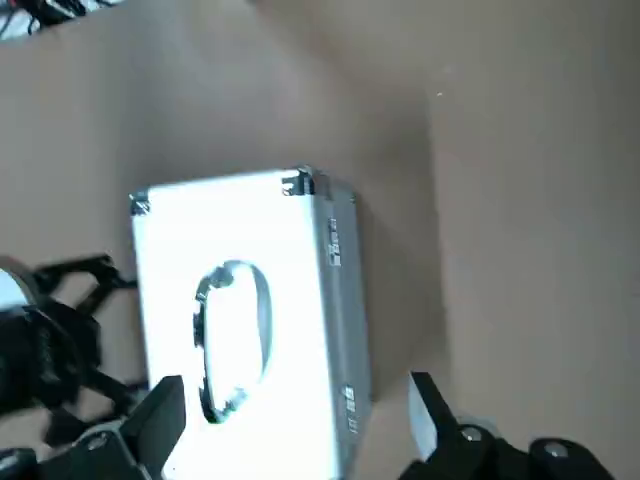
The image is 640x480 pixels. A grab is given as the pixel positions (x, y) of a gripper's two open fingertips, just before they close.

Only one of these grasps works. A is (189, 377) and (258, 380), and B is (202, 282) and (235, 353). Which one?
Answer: A

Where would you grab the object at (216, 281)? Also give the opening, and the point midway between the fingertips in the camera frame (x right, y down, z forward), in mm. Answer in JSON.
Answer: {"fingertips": [[190, 382], [249, 305]], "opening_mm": 76, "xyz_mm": [-72, 73, 274]}

